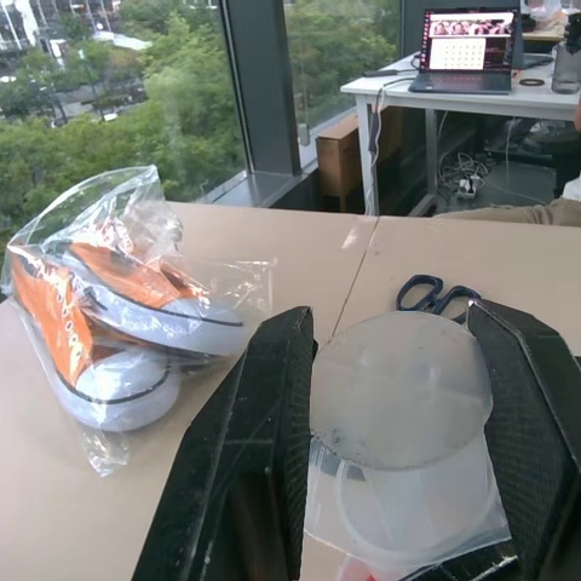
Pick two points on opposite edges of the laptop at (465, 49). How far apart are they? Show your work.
Real span: about 27.1 cm
Edges: (422, 48), (512, 52)
Span in the image = sqrt((512 - 422)^2 + (52 - 48)^2) = 90 px
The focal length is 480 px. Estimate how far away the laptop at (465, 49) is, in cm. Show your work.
Distance = focal length * real span / span in the image = 480 * 27.1 / 90 = 144.5 cm
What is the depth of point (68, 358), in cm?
37.9
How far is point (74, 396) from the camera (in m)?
0.37
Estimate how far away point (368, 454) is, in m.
0.09
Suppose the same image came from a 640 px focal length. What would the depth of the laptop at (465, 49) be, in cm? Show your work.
Distance = focal length * real span / span in the image = 640 * 27.1 / 90 = 192.7 cm
